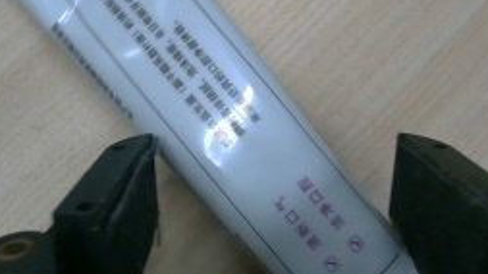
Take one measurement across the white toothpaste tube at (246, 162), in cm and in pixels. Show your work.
Physical size ~ 3.1 cm
Opposite edges: (207, 200), (300, 113)
Apparent size = sqrt((300 - 207)**2 + (200 - 113)**2) = 127 px
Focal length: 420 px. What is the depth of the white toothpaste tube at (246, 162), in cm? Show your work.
Depth = focal length * physical size / apparent size = 420 * 3.1 / 127 = 10.3 cm
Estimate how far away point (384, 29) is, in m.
0.126
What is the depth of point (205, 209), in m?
0.117
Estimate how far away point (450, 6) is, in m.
0.129
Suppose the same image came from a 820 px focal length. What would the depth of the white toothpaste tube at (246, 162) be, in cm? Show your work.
Depth = focal length * physical size / apparent size = 820 * 3.1 / 127 = 20.0 cm
